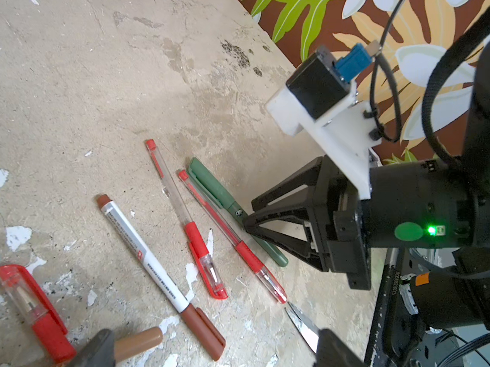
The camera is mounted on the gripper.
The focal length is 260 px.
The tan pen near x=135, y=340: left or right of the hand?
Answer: Left
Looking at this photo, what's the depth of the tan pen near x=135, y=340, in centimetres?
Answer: About 15.3cm
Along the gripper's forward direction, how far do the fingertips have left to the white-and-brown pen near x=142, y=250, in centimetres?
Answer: About 9.2cm
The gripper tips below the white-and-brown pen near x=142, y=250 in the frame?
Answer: Yes
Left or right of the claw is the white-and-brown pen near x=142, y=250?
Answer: Left
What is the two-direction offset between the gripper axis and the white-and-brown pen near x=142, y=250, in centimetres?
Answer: 5.3cm left, then 3.0cm down
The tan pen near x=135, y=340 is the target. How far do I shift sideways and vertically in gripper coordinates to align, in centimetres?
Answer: 4.7cm left, then 5.1cm down
